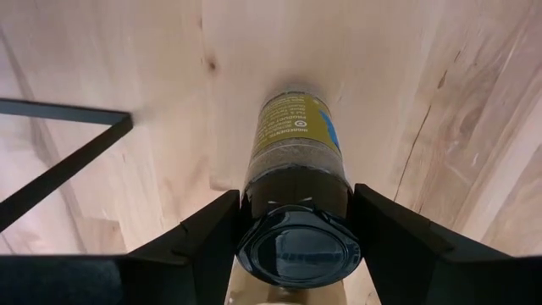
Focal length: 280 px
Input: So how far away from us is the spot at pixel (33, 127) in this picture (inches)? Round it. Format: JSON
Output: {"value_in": 8}
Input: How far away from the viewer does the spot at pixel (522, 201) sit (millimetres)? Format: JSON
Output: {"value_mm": 199}
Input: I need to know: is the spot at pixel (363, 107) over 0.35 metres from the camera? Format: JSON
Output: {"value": false}
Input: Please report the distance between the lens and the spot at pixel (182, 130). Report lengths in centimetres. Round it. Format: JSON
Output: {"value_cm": 20}
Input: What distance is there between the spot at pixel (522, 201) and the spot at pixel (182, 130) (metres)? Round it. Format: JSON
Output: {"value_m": 0.25}
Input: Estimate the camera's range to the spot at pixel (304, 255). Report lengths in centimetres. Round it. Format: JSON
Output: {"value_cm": 9}
